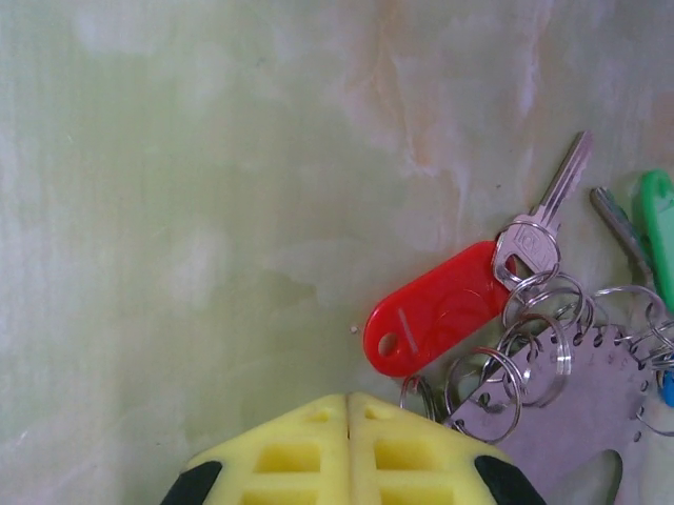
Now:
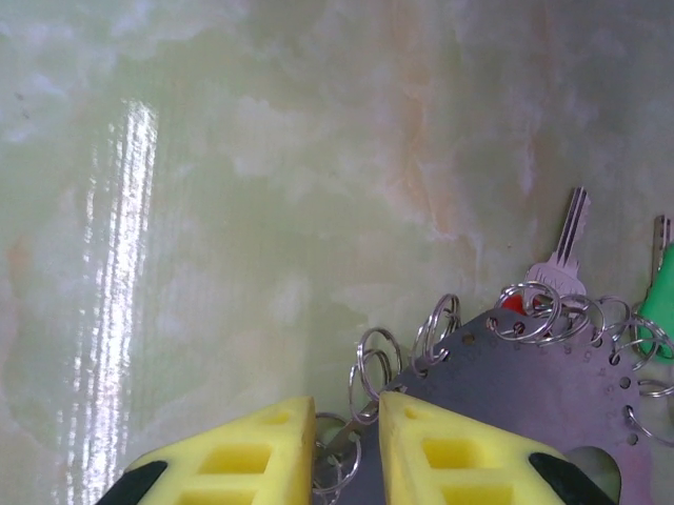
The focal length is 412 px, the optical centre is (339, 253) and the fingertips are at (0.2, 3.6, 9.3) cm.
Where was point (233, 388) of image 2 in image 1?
[112, 408]
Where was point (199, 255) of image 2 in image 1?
[23, 196]
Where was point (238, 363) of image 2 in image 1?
[117, 371]
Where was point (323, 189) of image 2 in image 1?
[247, 88]
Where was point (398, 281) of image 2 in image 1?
[359, 236]
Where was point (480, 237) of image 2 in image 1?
[467, 172]
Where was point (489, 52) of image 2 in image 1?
out of view
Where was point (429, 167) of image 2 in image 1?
[407, 64]
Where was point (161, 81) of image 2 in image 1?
out of view
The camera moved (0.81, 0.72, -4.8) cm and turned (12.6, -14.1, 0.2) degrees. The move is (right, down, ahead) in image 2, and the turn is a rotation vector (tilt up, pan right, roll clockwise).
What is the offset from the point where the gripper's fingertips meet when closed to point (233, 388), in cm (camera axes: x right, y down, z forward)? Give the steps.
Same point in image 1: (112, 408)
Lens distortion: small
With the camera's turn undone = (112, 408) rotated by (-12.6, 14.1, -0.2) degrees = (215, 501)
Shift in y = 501 - 388 = 113 px
Pixels from centre = 501 - 253 = 248 px
Depth = (focal length · move down - pixels from centre · move ahead) / shift = (412 · 0.72 - 248 · (-4.8)) / 113 = (296.64 - (-1190.4)) / 113 = 1487.04 / 113 = 13.2 cm
Right of the camera = (x - centre x) · depth / focal length = (233 - 339) · 13.2 / 412 = -3.4 cm
Down from the camera = (y - centre y) · depth / focal length = (388 - 253) · 13.2 / 412 = 4.3 cm
Offset = (right, down, depth) - fingertips = (-3.4, 4.3, 13.2) - (0.2, 3.6, 9.3) = (-3.6, 0.7, 3.9) cm
If I closed now, would that point be between the fingertips? no
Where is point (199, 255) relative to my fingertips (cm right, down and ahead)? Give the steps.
Same point in image 1: (23, 196)
Lens distortion: small
With the camera's turn undone = (23, 196) rotated by (-12.6, 14.1, -0.2) degrees = (162, 290)
Shift in x = 162 - 199 = -37 px
Pixels from centre = 162 - 339 = -177 px
Depth = (focal length · move right - pixels from centre · move ahead) / shift = (412 · 0.81 - (-177) · (-4.8)) / (-37) = (333.72 - 849.6) / (-37) = -515.88 / (-37) = 13.9 cm
Right of the camera = (x - centre x) · depth / focal length = (199 - 339) · 13.9 / 412 = -4.7 cm
Down from the camera = (y - centre y) · depth / focal length = (255 - 253) · 13.9 / 412 = 0.1 cm
Offset = (right, down, depth) - fingertips = (-4.7, 0.1, 13.9) - (0.2, 3.6, 9.3) = (-4.9, -3.5, 4.6) cm
If I closed now, would that point be between the fingertips? no
